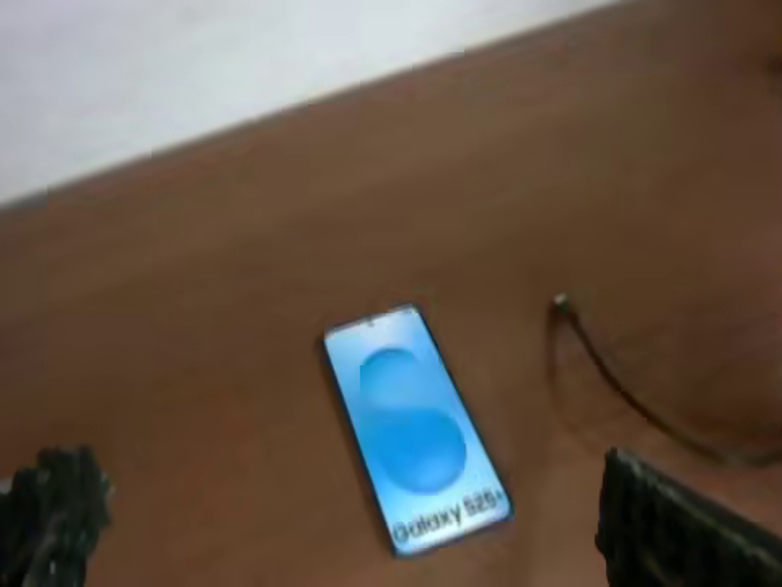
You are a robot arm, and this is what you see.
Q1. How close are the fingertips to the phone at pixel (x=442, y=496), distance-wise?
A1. 24.3 cm.

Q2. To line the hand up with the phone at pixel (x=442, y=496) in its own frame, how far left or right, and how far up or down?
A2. Right by 4.9 cm and down by 17.6 cm.

